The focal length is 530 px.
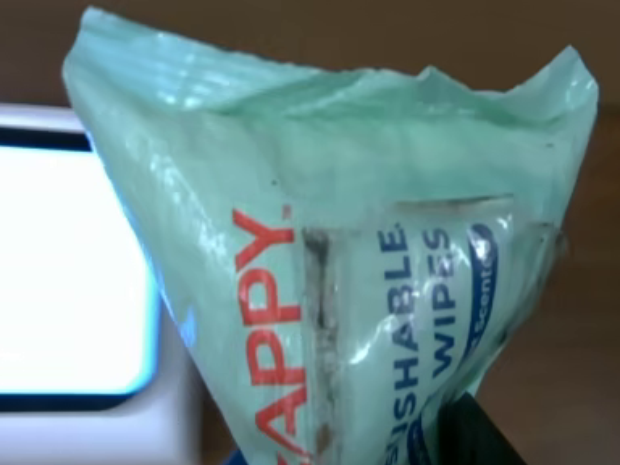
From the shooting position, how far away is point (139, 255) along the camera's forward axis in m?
0.167

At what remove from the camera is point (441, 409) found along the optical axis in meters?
0.074

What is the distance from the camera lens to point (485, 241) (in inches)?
2.61

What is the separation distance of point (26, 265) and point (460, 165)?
141 millimetres

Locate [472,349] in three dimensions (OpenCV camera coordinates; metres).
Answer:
(0.021, 0.015, 0.066)

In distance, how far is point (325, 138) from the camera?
0.071 metres

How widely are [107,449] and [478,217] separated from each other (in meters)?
0.142

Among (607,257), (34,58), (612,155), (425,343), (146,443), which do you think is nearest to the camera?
(425,343)

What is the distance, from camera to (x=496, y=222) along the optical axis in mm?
68

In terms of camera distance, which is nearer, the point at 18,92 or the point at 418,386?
the point at 418,386

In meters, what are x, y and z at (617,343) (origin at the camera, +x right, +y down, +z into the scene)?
(0.157, 0.057, 0.249)

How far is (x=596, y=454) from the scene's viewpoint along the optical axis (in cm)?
22.9

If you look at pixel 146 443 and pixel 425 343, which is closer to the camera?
pixel 425 343

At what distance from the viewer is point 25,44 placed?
23.7 cm

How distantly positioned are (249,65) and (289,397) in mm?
45

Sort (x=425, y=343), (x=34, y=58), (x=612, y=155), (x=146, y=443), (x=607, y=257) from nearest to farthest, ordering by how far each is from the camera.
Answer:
(x=425, y=343), (x=146, y=443), (x=34, y=58), (x=607, y=257), (x=612, y=155)

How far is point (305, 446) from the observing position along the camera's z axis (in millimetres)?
59

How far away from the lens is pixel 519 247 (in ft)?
0.228

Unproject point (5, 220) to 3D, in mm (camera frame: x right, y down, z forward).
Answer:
(-89, -4, 167)

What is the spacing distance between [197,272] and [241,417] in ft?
0.058

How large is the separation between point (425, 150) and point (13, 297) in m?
0.142

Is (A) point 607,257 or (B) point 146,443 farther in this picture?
(A) point 607,257
